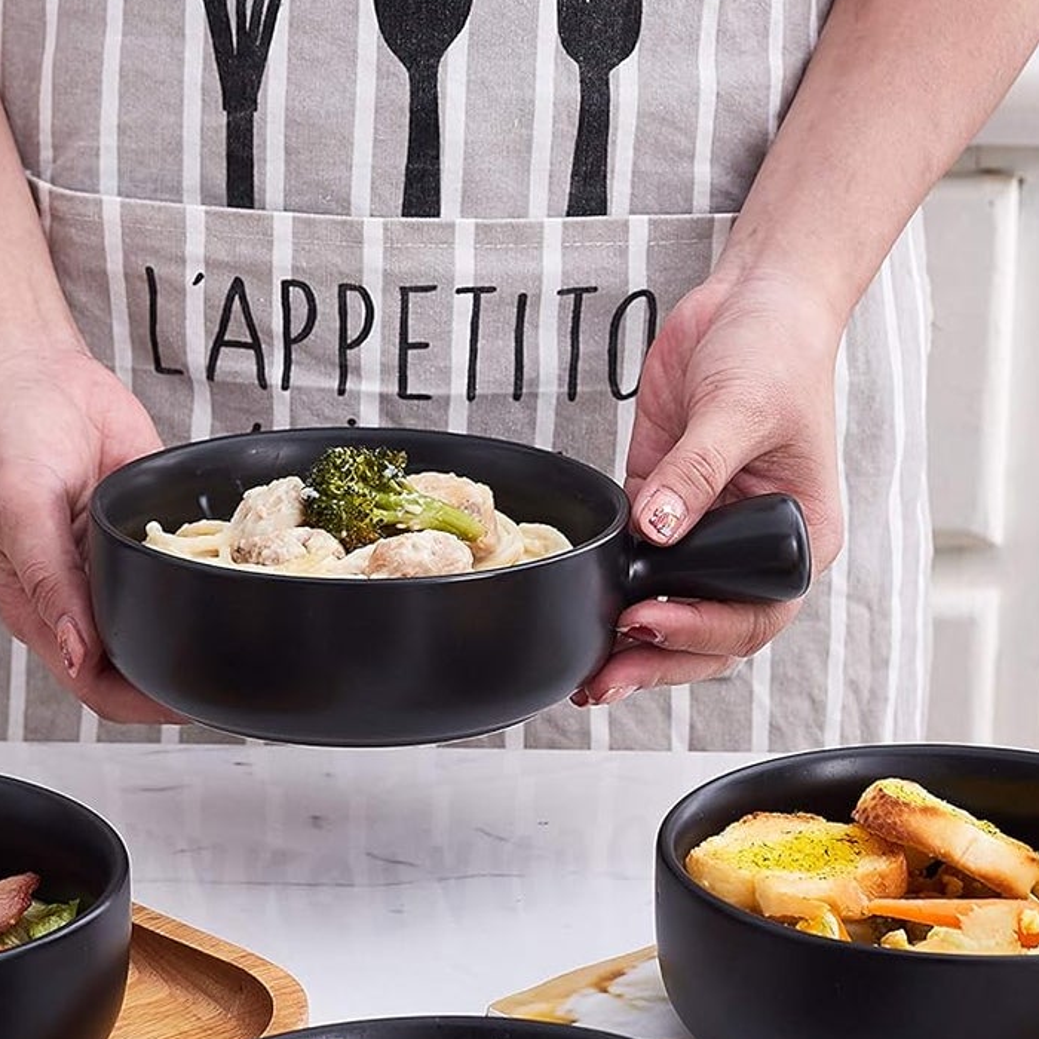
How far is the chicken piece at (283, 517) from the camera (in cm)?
143.6
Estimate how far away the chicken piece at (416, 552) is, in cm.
141.0
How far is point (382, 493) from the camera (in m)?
1.444
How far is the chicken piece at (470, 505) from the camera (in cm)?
147.2
